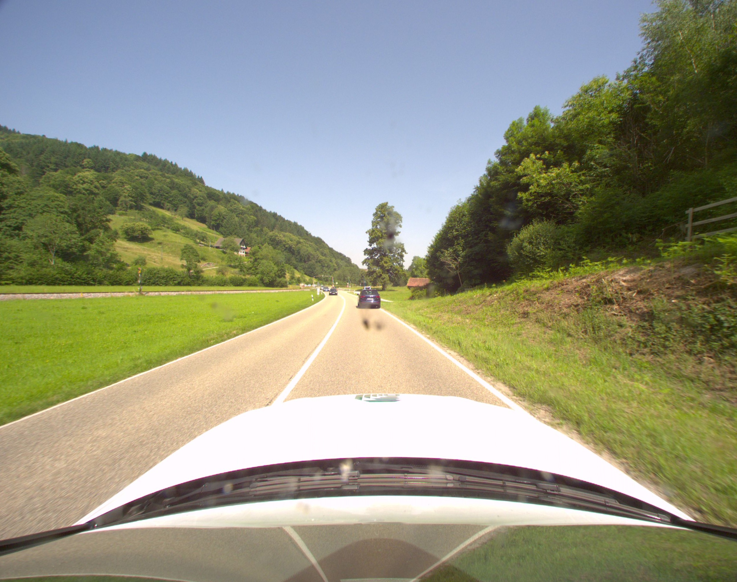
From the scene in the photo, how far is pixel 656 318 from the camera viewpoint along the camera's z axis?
5.61 meters

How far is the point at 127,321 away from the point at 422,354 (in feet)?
67.7

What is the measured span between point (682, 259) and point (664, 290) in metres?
1.29

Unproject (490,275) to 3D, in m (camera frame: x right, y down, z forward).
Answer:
(16.25, -1.86, 38.53)

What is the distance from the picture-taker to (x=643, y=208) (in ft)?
42.2

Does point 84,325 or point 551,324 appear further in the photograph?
point 84,325

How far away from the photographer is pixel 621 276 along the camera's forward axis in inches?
297

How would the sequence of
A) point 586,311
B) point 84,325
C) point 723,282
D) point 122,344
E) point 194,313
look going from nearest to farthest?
point 723,282
point 586,311
point 122,344
point 84,325
point 194,313

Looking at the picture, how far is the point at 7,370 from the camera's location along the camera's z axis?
7.94m

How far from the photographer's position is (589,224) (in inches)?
520

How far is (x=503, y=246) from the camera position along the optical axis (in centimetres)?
2144

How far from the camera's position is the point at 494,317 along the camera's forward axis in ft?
31.9

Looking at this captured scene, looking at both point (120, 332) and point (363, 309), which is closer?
point (120, 332)

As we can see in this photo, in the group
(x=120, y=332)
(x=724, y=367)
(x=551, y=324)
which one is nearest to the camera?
(x=724, y=367)

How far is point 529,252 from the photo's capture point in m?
16.4

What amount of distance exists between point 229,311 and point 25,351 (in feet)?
50.3

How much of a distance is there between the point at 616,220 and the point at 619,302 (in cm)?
830

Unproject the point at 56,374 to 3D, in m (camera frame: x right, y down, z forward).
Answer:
(-7.55, 2.00, 6.56)

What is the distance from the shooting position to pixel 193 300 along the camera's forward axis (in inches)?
1645

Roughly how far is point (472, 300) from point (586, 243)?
6481 millimetres

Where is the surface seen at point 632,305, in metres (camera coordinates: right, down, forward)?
(5.96, 0.38, 6.35)

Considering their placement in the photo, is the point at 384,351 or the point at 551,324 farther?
the point at 551,324

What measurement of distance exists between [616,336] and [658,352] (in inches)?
32.6
